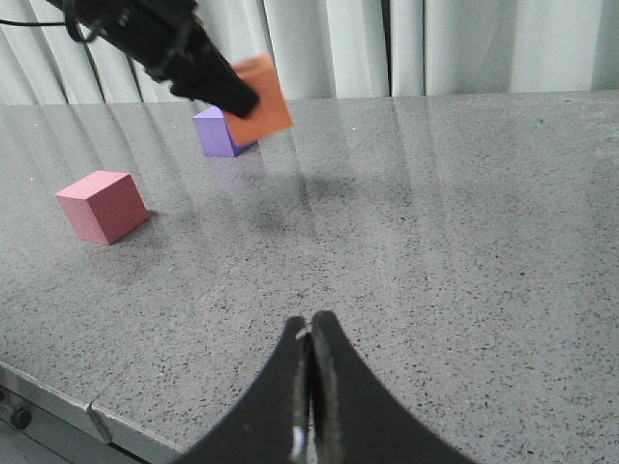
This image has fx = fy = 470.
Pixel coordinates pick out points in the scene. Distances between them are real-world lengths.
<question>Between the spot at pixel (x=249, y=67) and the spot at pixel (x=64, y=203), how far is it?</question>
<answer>0.249m.</answer>
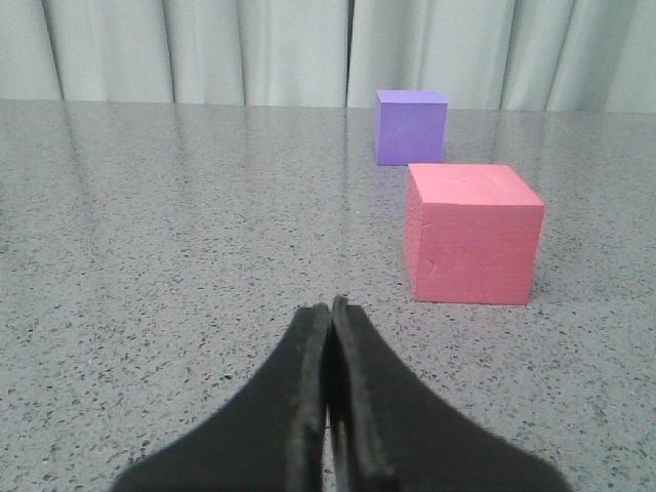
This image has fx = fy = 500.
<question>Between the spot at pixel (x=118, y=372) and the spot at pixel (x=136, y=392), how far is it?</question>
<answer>0.017m.</answer>
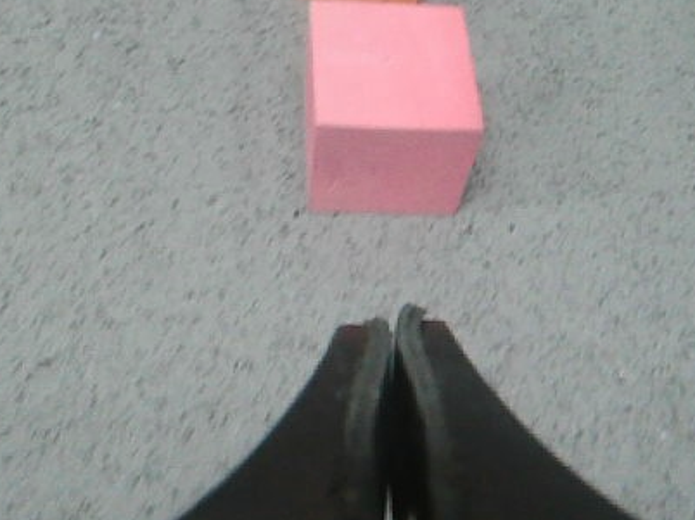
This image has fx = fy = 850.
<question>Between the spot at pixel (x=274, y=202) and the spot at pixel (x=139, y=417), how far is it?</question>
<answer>0.094m.</answer>
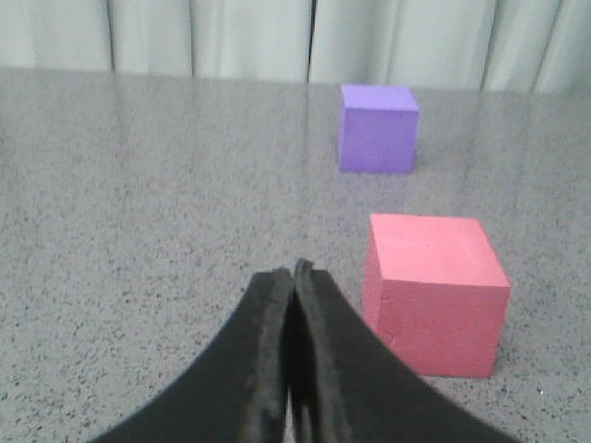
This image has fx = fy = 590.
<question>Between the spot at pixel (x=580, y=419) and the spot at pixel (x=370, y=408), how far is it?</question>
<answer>0.268m.</answer>
